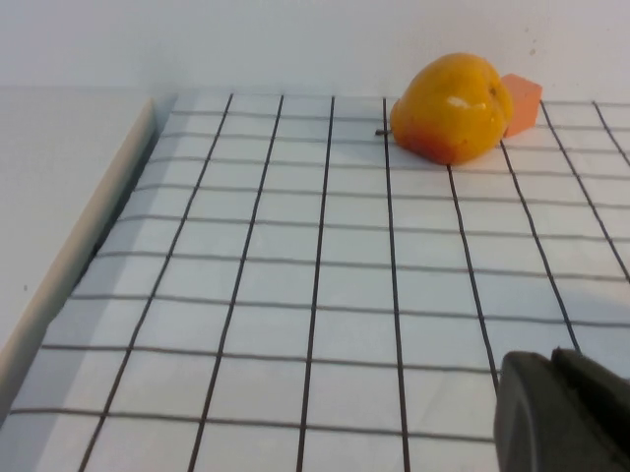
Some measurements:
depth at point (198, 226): 0.405 metres
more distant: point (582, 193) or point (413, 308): point (582, 193)
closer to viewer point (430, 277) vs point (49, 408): point (49, 408)
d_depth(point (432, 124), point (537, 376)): 0.338 metres
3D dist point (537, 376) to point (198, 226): 0.327 metres
